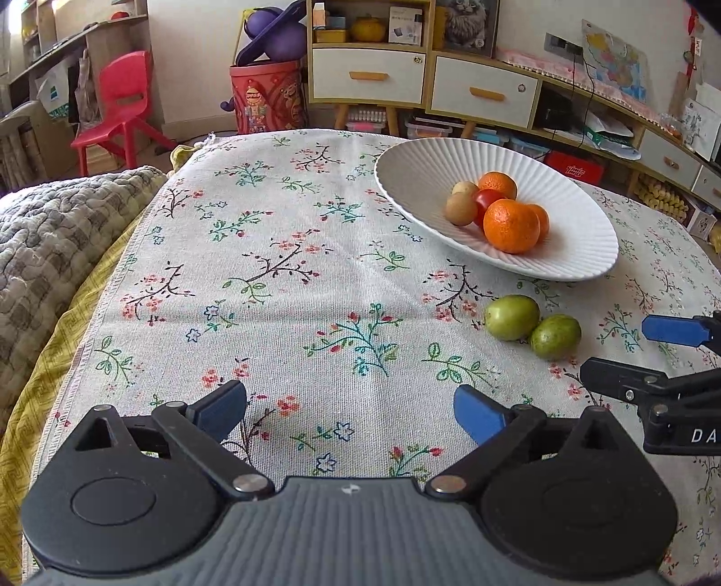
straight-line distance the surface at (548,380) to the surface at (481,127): 44.9 inches
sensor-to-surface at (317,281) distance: 8.3 inches
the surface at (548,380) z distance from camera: 6.7 inches
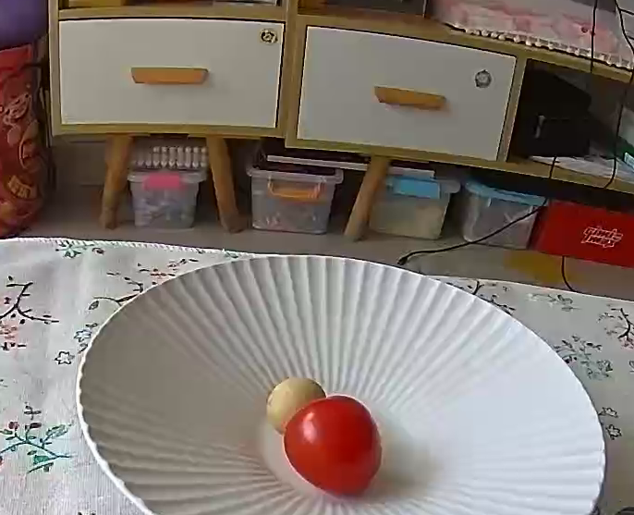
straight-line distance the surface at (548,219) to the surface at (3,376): 46.9 inches
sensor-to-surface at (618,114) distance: 50.2 inches
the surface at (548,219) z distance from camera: 51.7 inches
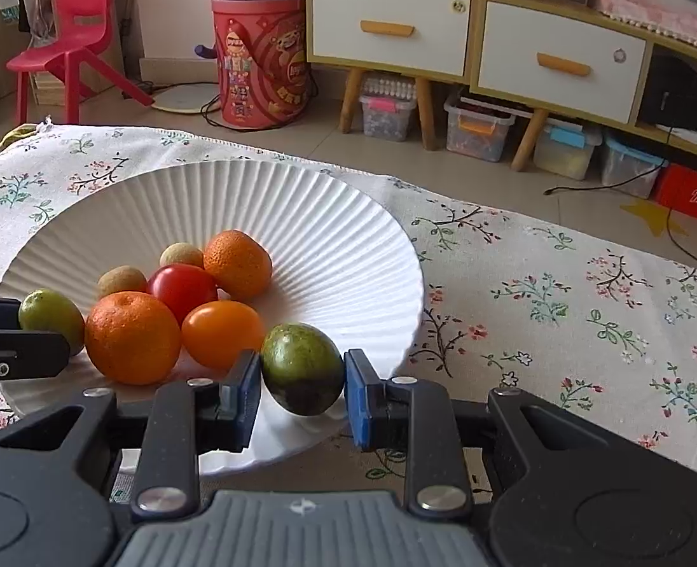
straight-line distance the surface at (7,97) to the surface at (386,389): 81.8 inches
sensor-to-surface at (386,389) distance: 4.2 inches
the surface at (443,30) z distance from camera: 35.0 inches
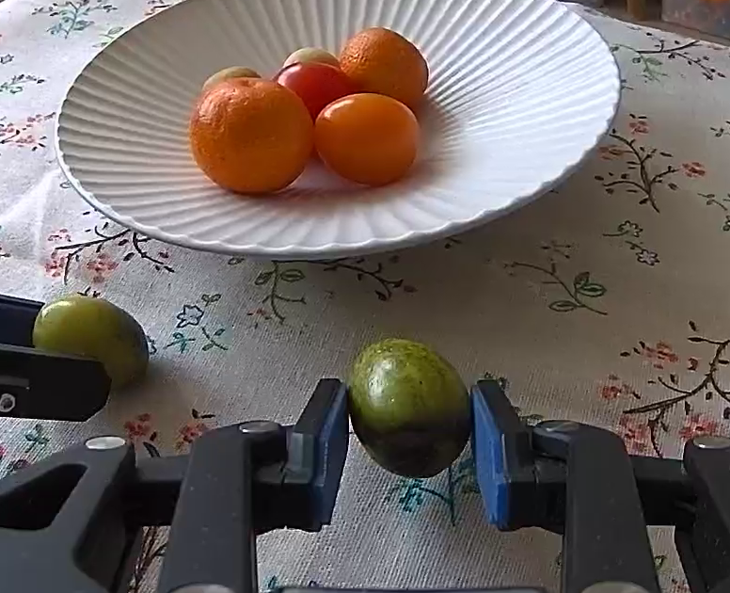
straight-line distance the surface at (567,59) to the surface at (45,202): 8.4 inches
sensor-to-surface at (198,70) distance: 11.3 inches
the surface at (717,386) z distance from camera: 7.3 inches
